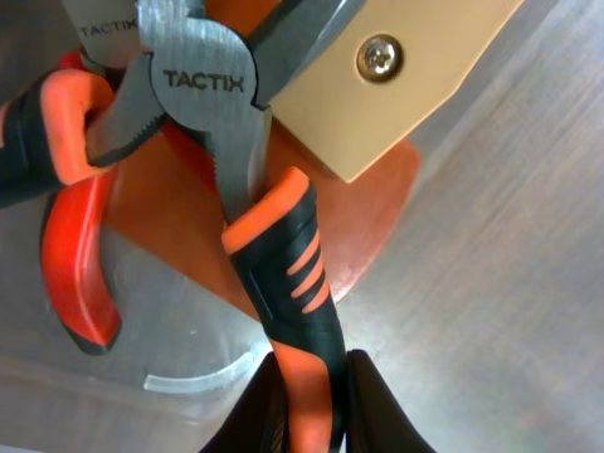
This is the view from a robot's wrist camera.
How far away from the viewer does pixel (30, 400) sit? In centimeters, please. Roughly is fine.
Around 15 centimeters.
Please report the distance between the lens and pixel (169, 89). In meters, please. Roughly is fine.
It's roughly 0.07 meters from the lens.
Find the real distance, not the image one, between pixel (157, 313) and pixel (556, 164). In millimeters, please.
That's roughly 136 millimeters.
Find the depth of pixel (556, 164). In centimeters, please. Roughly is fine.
13 centimeters from the camera.
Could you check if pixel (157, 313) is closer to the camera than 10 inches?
yes
